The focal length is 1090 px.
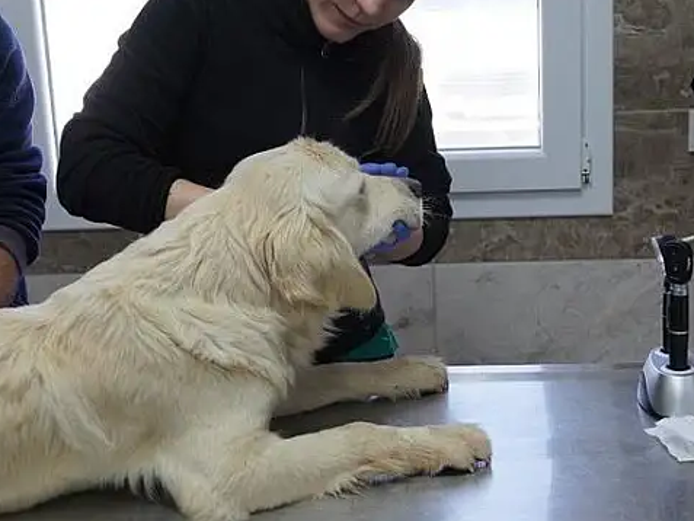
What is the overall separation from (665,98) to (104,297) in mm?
1689

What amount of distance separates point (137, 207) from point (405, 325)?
4.05 feet

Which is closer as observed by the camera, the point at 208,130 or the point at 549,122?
the point at 208,130

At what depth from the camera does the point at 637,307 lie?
9.13 ft

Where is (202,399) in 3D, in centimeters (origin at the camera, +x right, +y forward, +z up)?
(-19, 144, -18)

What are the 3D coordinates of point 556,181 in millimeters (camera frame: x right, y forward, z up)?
(529, 2740, 200)

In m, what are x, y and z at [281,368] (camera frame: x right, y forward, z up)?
(-0.09, 1.50, -0.15)

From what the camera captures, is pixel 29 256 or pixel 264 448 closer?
pixel 264 448

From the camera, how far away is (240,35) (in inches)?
72.5

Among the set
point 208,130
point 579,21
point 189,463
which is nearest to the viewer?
point 189,463

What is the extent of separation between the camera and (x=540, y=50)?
8.87 feet

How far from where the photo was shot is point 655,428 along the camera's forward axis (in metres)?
1.62

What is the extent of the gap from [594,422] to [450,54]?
1372mm

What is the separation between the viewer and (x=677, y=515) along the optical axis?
136 centimetres

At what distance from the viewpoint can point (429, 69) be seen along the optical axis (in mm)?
2816

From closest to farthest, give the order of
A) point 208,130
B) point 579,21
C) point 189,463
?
point 189,463
point 208,130
point 579,21

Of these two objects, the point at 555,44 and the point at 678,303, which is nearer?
the point at 678,303

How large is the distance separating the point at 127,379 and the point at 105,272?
0.58ft

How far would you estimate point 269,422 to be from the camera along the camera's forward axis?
1.60m

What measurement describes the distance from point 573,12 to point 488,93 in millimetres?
301

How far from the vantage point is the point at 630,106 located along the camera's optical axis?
8.80 ft

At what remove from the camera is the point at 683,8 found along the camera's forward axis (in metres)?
2.61

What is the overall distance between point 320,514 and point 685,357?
0.65 metres
